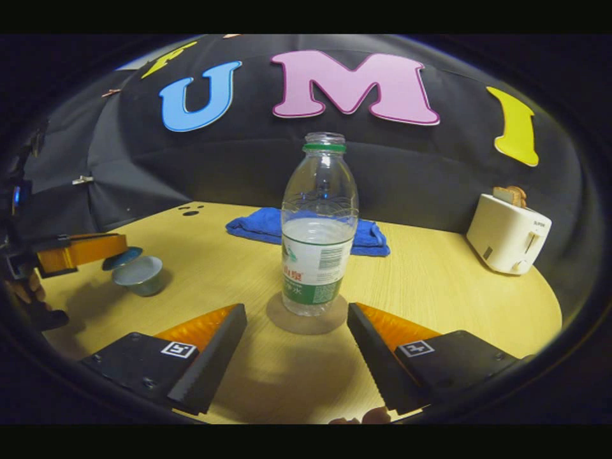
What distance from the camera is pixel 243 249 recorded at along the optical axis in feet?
1.274

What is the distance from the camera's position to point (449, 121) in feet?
1.061

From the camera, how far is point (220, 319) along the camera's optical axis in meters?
0.112

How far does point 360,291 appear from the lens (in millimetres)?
269

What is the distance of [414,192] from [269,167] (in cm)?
40.0

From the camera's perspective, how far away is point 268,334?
18.9 cm

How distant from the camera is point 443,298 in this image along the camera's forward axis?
0.237 metres

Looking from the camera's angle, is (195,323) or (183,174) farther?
(183,174)

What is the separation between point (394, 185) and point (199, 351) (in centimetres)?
52.5

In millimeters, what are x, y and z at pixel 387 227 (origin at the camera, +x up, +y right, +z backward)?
(6, 219, -513)

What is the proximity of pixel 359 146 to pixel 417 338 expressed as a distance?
46.6cm

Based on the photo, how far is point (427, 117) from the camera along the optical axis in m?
0.341

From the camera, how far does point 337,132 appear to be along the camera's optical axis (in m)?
0.431

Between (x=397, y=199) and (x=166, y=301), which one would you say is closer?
(x=166, y=301)

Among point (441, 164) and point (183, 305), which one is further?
point (441, 164)

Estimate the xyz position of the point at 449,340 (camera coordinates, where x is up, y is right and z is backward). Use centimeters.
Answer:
(-5.9, 7.0, -6.5)

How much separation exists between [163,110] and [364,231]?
793mm

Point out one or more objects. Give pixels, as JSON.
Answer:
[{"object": "water bottle", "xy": [319, 223]}]
